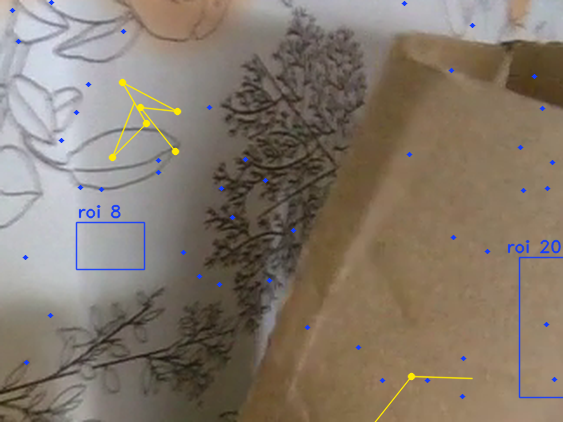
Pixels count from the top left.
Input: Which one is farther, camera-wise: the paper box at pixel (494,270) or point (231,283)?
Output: That would be point (231,283).
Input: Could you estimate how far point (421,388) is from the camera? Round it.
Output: Close to 0.09 meters.
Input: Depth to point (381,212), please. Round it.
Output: I'd say 0.08 meters.
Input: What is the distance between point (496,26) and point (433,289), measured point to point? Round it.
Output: It's about 0.13 meters.
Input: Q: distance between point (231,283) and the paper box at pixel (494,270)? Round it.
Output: It's about 0.05 meters.
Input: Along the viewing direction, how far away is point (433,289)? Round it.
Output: Approximately 0.09 meters.
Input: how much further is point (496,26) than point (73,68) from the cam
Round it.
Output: It's 0.11 meters deeper.
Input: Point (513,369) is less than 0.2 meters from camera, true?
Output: Yes
